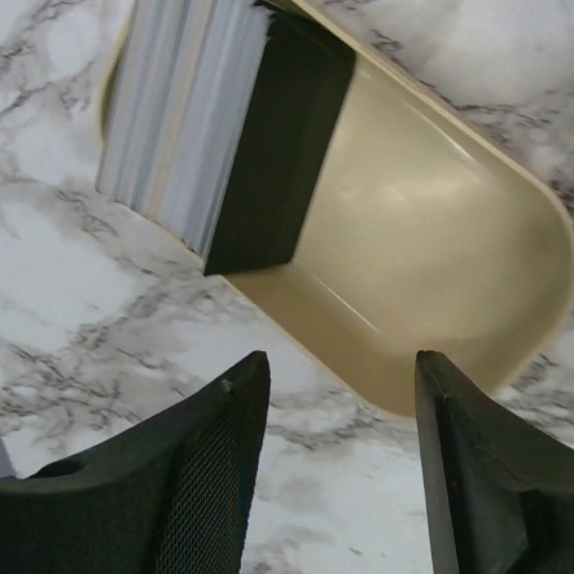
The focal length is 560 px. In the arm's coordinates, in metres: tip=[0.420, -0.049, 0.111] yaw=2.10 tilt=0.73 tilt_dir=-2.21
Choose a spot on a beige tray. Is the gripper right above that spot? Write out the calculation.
Beige tray: pixel (438, 262)
Spot straight below the gripper: (421, 293)
Gap right in the picture ≈ 0.007 m
Gap up in the picture ≈ 0.013 m
Picture right, in the arm's axes = (cos(yaw), sin(yaw)) = (cos(2.10), sin(2.10)) = (-0.505, 0.863)
Picture up, in the arm's axes = (-sin(yaw), cos(yaw)) = (-0.863, -0.505)
Move = gap right × picture right + gap up × picture up = 0.007 × (-0.505, 0.863) + 0.013 × (-0.863, -0.505) = (-0.015, -0.001) m
Goal = tip + move = (0.420, -0.049) + (-0.015, -0.001) = (0.405, -0.050) m
Length of the move = √((-0.015)² + (-0.001)²) = 0.015 m
Lined up (within 0.02 m)? 0.015 < 0.02, so yes
